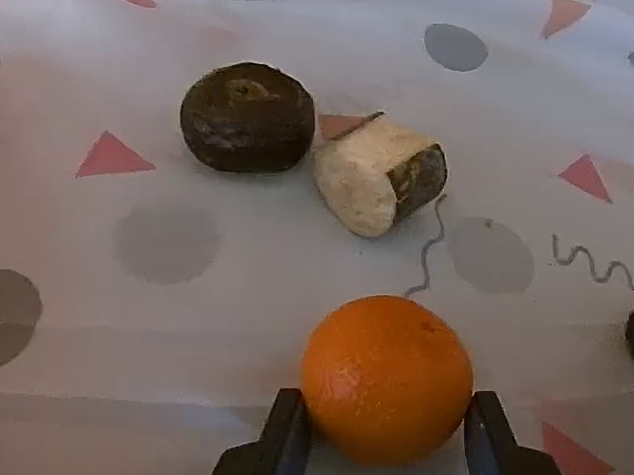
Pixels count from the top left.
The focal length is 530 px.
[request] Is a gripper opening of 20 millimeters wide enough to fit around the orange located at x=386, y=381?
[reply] Nope.
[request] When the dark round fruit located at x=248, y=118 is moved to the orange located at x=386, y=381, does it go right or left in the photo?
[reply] Right.
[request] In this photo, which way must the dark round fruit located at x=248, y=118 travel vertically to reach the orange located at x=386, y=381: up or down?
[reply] Down.
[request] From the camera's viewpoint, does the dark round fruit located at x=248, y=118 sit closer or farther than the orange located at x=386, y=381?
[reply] Farther.
